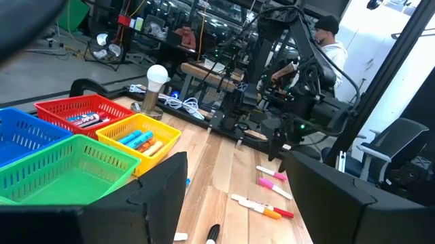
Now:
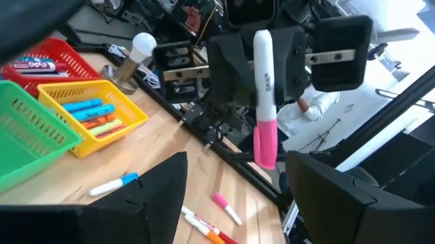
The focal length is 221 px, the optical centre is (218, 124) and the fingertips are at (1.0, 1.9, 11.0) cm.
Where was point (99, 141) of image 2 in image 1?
[152, 158]
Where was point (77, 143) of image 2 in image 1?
[137, 164]
